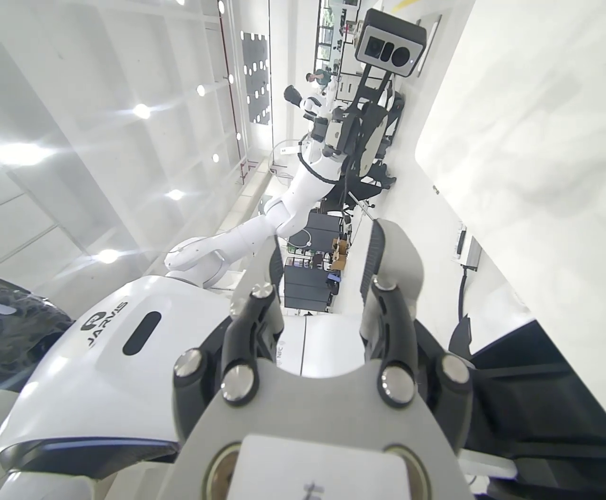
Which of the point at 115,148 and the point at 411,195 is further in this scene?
the point at 115,148

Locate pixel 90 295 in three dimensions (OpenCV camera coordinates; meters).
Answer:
(-4.200, 1.122, 3.829)

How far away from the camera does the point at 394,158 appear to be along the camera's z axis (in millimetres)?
2850

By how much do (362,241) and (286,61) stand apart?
5.990 m

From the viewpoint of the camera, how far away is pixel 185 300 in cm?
40.0

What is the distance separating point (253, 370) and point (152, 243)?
6.036 m

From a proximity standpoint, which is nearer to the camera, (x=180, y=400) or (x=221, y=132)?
(x=180, y=400)

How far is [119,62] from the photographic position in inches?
144.16

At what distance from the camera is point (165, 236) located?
16.451 ft

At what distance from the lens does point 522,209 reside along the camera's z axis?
0.277 m

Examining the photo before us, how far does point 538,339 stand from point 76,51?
5807mm

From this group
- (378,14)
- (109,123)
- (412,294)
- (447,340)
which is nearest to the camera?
(412,294)

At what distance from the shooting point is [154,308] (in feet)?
1.220

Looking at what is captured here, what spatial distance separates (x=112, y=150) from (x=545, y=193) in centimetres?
555.1

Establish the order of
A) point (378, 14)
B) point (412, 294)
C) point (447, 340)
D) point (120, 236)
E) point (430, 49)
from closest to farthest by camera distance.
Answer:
point (412, 294), point (378, 14), point (447, 340), point (430, 49), point (120, 236)

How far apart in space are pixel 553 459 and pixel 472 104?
2.458 ft

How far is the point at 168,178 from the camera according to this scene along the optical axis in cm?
487.0

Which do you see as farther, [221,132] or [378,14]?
[221,132]

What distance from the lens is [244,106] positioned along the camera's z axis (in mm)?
6945

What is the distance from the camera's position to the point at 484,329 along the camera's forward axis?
671mm

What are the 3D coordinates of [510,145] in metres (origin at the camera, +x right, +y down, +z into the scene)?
(0.278, -0.130, 0.310)

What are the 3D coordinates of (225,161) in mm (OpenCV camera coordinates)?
(-3027, -2285, 6598)

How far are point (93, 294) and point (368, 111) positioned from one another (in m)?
5.755
